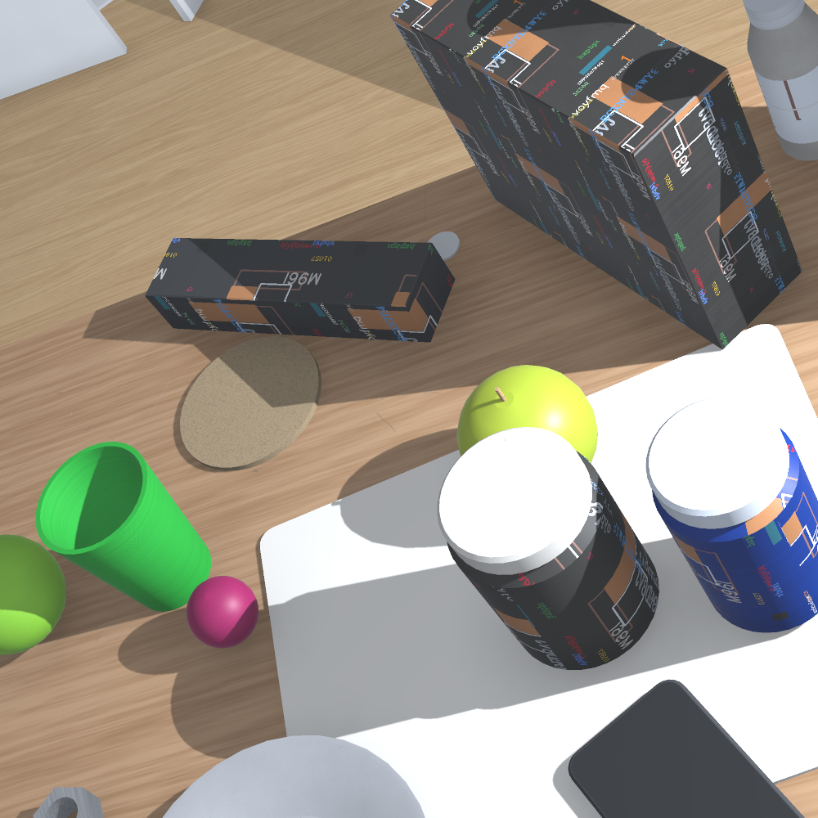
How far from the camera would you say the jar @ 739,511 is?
About 70.4 cm
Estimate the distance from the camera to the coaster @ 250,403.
About 101.5 cm
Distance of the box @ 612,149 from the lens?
About 79.0 cm
